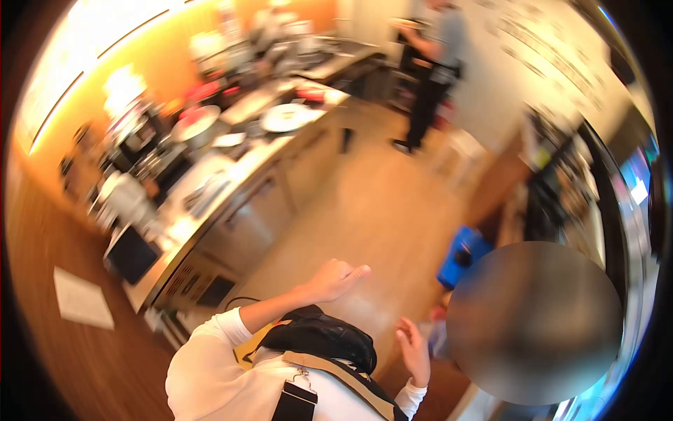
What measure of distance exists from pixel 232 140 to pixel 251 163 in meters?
0.149

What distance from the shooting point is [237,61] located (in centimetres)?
89.1

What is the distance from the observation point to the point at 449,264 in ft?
3.862

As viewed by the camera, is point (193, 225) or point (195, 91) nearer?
point (193, 225)

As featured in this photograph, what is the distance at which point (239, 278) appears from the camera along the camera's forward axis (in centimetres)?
122.9

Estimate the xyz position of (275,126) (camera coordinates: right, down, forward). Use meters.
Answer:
(-0.275, -0.378, 0.909)

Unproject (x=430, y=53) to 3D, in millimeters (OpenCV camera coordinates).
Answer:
(587, -969, 988)

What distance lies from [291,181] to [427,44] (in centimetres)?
121.6

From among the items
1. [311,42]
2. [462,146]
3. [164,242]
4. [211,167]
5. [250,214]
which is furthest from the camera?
[462,146]

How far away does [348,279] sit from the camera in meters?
0.362

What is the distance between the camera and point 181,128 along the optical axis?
2.569 feet

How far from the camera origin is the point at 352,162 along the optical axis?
1851 millimetres

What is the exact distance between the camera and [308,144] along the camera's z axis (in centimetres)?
111.6

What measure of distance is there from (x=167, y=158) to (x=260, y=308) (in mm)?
886

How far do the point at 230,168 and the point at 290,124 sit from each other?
0.342 metres

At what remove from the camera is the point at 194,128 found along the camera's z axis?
798 millimetres

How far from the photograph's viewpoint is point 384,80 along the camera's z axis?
195.0 cm

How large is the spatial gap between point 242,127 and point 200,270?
68.6 centimetres

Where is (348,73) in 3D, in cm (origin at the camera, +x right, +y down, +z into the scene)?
(9.5, -108.4, 149.0)

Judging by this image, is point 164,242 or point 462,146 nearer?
point 164,242

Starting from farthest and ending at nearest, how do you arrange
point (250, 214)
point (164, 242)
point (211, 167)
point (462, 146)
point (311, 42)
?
point (462, 146) > point (311, 42) > point (250, 214) > point (211, 167) > point (164, 242)

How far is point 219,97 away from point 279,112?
0.385m

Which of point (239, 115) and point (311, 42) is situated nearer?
point (239, 115)
